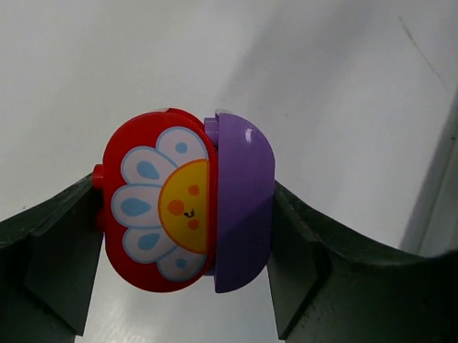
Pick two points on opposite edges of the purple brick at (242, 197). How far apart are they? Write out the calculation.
True span ~ 5.8 cm
Edge pixels: (238, 116), (248, 283)
Span in the image = sqrt((248 - 238)**2 + (283 - 116)**2) = 167 px
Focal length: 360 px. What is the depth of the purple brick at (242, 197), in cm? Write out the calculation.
Distance = focal length * true span / span in the image = 360 * 5.8 / 167 = 12.5 cm
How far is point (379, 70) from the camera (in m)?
0.375
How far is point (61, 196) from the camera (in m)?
0.118
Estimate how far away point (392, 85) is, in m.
0.369
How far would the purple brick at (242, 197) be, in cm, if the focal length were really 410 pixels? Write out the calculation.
Distance = focal length * true span / span in the image = 410 * 5.8 / 167 = 14.2 cm
